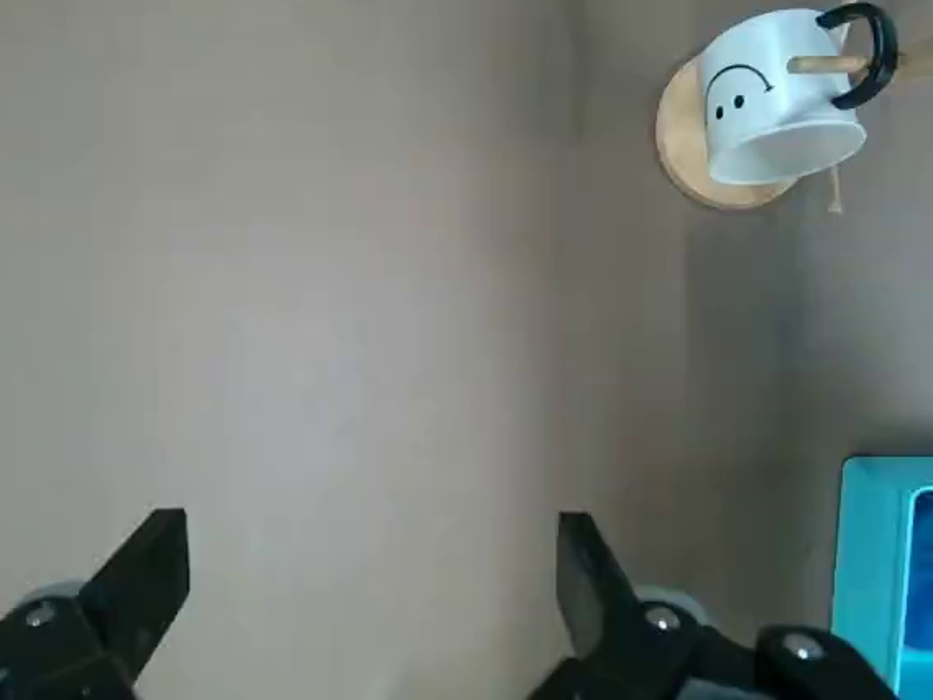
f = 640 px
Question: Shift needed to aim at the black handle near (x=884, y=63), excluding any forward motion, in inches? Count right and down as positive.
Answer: (+11.0, -6.6)

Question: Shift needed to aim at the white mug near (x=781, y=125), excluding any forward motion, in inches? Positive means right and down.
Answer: (+9.2, -5.4)

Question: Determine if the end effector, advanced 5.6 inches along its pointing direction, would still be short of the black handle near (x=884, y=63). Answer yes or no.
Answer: Yes

